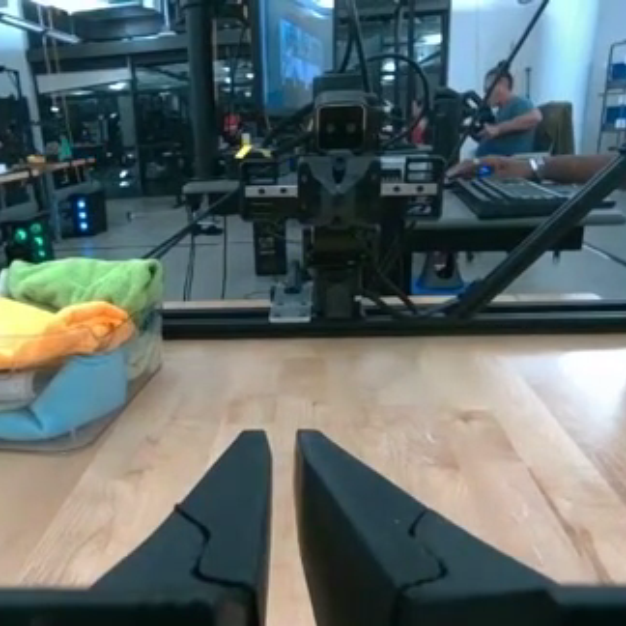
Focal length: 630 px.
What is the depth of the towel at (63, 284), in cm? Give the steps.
Actual span ≈ 15.6 cm
Endpoints: (8, 283), (162, 288)
Span in the image = √((162 - 8)² + (288 - 283)²) = 154 px
Depth = focal length · actual span / span in the image = 630 · 15.6 / 154 = 63.8 cm
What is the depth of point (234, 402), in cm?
59.6
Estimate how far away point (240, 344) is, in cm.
75.5
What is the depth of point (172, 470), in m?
0.48
